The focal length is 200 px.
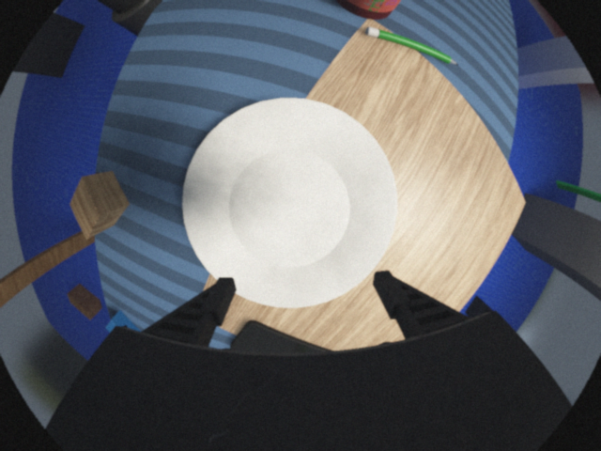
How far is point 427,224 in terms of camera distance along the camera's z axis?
18.9cm

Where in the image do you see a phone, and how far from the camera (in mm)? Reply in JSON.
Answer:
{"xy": [270, 340], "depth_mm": 222}

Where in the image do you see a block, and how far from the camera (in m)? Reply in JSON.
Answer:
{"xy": [98, 203], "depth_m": 0.128}

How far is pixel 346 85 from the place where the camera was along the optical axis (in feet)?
0.482

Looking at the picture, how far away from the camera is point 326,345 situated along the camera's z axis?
0.239 metres

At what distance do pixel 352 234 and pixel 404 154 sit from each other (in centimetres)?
9.2

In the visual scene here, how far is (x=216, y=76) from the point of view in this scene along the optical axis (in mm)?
140

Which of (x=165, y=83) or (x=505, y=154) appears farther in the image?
(x=505, y=154)

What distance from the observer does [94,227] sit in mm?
133

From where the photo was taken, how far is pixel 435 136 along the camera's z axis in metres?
0.161

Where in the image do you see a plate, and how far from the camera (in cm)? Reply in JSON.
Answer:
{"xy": [290, 202], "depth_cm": 17.5}

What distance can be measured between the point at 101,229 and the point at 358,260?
0.940 ft

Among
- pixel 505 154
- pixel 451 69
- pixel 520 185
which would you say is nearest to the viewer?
pixel 451 69

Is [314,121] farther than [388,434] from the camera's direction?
Yes

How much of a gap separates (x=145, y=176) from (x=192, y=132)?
73 mm

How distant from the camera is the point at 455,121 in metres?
0.154

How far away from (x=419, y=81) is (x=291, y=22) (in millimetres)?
138

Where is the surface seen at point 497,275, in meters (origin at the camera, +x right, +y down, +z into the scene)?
(1.846, 0.472, 1.225)

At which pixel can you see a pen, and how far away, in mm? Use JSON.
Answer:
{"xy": [408, 44], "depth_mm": 123}

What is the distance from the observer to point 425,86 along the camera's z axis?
0.472ft

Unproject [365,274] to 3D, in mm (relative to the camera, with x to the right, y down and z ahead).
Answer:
(63, 48, 185)
